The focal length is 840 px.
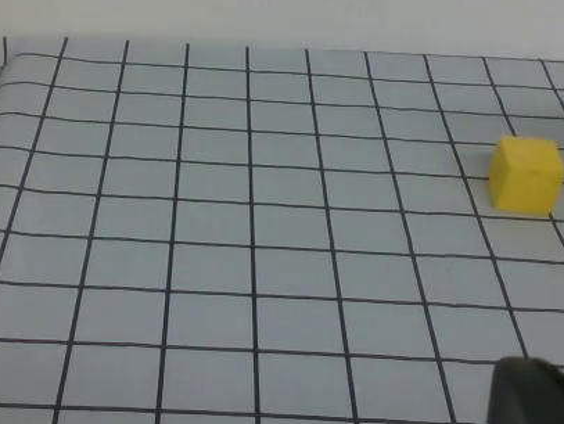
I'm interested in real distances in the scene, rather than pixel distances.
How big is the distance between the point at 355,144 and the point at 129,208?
0.180 metres

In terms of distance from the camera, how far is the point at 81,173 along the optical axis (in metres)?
0.564

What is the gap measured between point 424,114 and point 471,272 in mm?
178

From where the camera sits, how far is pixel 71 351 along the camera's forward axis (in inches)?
17.63

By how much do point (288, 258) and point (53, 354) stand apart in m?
0.155

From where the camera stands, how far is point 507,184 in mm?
568

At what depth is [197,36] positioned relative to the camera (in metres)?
0.713

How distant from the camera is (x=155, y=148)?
59.5cm

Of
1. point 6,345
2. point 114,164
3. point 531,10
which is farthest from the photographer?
point 531,10

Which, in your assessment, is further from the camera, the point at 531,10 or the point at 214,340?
the point at 531,10

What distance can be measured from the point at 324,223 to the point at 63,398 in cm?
20.7

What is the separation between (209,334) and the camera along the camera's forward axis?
46.8 cm

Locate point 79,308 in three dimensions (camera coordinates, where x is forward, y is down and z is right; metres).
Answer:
(0.472, 0.055, -0.114)

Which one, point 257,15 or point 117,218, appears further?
point 257,15

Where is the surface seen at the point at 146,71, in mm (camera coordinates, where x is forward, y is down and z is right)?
(673, -113, -109)

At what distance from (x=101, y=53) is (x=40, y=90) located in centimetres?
7.3

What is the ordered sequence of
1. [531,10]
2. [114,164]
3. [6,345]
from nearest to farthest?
1. [6,345]
2. [114,164]
3. [531,10]

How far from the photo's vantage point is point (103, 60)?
0.679 meters

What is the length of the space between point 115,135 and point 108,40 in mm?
138

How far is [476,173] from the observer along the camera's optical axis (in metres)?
0.613

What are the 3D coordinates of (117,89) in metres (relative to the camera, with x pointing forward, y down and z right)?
(0.647, -0.095, -0.128)

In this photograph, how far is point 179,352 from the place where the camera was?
0.456 meters

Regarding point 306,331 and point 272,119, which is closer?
point 306,331
